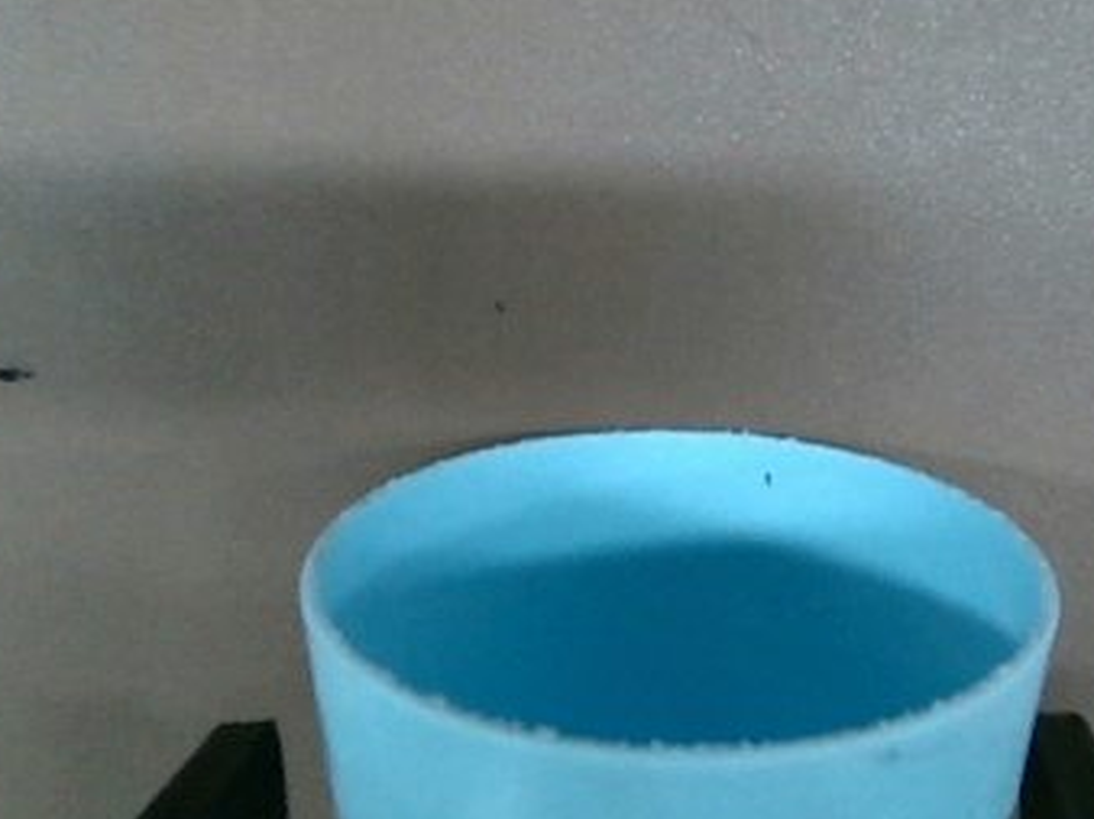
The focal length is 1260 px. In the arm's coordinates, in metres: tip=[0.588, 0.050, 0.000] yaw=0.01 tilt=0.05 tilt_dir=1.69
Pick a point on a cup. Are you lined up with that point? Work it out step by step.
Cup: at (681, 700)
Going straight down, the gripper lands at: (653, 742)
Gap right in the image ~ 0.004 m
Gap up in the image ~ 0.006 m
Image right, in the arm's axes = (cos(yaw), sin(yaw)) = (cos(0.01), sin(0.01)) = (1.000, 0.010)
Image up, in the arm's axes = (-sin(yaw), cos(yaw)) = (-0.010, 1.000)
Move = gap right * image right + gap up * image up = 0.004 * (1.000, 0.010) + 0.006 * (-0.010, 1.000) = (0.004, 0.006) m
New position = tip + move = (0.588, 0.050) + (0.004, 0.006) = (0.592, 0.056) m
Distance to move = sqrt(0.004**2 + 0.006**2) = 0.007 m
Lined up (within 0.02 m)? 0.007 < 0.02, so yes
